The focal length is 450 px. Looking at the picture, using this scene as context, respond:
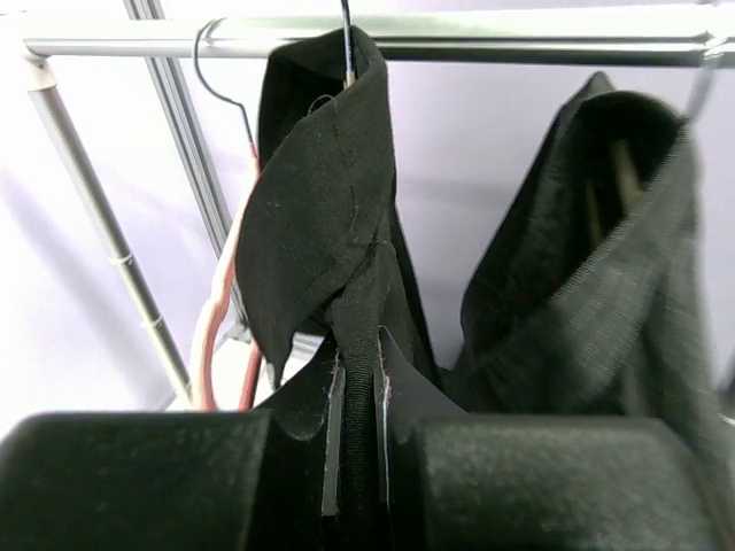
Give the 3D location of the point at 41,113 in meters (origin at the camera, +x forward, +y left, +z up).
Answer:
(0.340, 0.251, 0.128)

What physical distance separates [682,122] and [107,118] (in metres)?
0.603

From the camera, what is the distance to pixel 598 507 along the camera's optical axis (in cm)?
3.0

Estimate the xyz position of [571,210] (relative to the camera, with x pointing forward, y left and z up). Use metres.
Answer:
(0.263, -0.119, 0.041)

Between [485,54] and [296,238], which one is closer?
[296,238]

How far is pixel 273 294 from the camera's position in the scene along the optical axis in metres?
0.131

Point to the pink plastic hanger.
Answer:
[213,333]

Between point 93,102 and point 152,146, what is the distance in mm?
96

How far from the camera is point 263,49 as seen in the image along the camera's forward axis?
223mm

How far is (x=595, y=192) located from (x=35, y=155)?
1.815 ft

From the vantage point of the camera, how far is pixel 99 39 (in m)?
0.279

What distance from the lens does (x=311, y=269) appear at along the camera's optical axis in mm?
120

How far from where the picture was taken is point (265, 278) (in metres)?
0.132

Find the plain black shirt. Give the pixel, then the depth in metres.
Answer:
(323, 207), 0.119 metres

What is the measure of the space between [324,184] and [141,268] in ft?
2.012

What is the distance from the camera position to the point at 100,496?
0.031 m

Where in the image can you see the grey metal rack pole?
(517, 48)

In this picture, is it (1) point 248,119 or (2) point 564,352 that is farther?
(1) point 248,119

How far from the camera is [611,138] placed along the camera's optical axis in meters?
0.239
